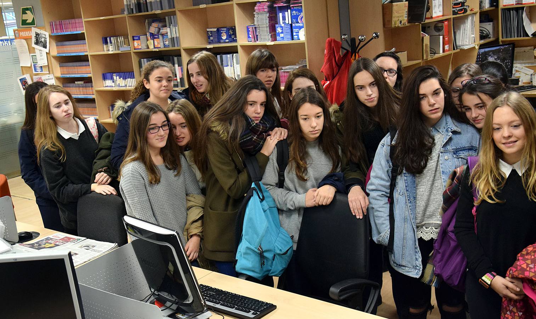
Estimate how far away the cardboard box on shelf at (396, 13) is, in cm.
439.8
